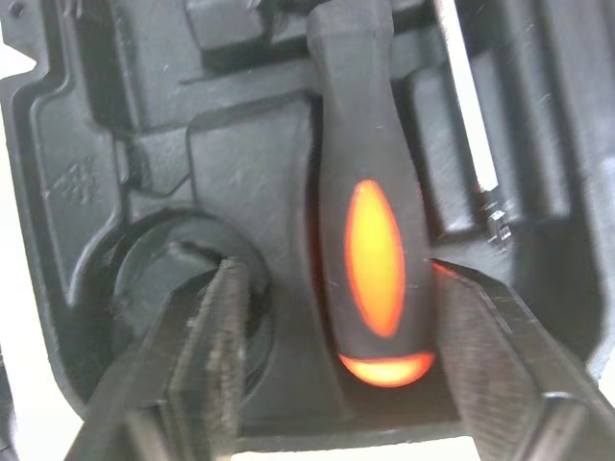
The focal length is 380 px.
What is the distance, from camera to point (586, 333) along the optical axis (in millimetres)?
87

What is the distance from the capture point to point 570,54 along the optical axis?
0.088 meters

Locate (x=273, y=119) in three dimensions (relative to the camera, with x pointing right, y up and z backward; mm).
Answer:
(-10, 30, -102)

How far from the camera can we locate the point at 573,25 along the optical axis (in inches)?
3.48

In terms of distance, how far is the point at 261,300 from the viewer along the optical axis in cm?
10.1

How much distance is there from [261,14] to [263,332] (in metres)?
0.089

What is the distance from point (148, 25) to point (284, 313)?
0.100m

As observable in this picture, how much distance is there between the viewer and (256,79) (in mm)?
113

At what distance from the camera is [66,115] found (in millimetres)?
108

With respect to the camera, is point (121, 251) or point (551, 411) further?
point (121, 251)

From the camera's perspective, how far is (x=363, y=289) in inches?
3.52

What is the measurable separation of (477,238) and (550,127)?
0.104 feet

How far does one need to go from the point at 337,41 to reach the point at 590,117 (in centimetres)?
6.3

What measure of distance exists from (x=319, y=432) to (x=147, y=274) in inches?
2.48

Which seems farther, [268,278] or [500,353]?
[268,278]

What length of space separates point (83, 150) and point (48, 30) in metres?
0.036

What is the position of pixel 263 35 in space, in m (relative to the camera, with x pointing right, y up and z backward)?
(-0.013, 0.057, -0.108)

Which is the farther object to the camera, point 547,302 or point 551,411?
point 547,302

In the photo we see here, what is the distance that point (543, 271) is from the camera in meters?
0.097

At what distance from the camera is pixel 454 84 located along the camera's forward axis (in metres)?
0.098

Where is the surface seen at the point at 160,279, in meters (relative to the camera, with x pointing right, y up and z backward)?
(-0.042, -0.014, -0.106)
